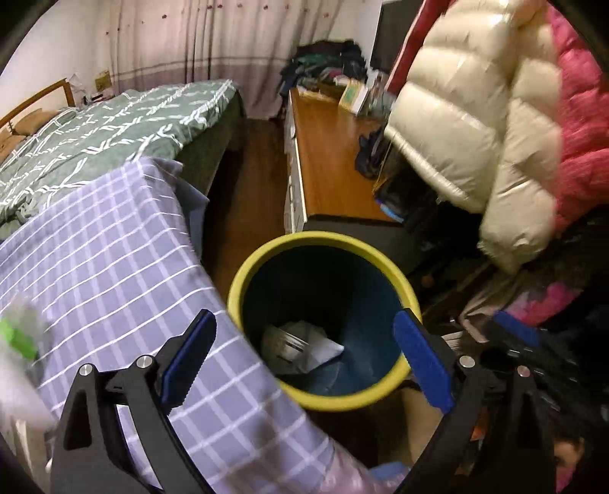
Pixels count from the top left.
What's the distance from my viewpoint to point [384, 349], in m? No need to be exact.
I'd estimate 0.31 m.
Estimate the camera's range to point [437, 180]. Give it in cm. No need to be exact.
Its depth is about 31 cm.
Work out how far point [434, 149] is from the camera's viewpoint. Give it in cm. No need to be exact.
30 cm, roughly.
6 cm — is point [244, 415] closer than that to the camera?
No.
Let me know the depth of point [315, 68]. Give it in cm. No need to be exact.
152 cm, roughly.
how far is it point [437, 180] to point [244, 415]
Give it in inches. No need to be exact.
Estimated: 15 in.
